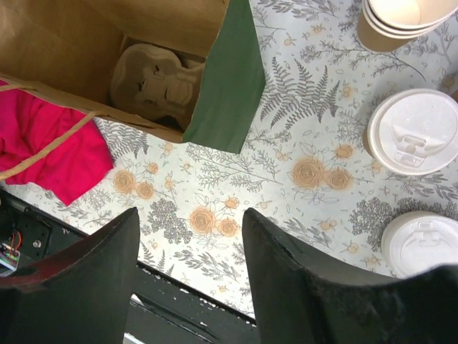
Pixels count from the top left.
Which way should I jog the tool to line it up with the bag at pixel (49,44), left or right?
The lateral correction needed for the bag at pixel (49,44) is to the left.

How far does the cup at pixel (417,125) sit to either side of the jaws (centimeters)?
With respect to the gripper tips, the lateral displacement of the cup at pixel (417,125) is 23.0 centimeters to the right.

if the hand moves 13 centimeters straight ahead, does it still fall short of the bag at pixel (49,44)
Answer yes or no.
yes

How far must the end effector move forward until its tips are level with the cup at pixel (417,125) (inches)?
Moving straight along its axis, the tool tip reaches the level of the cup at pixel (417,125) after 6.2 inches.

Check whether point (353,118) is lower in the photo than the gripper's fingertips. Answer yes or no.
No.

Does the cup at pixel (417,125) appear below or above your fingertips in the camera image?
The cup at pixel (417,125) appears above the fingertips in the camera image.

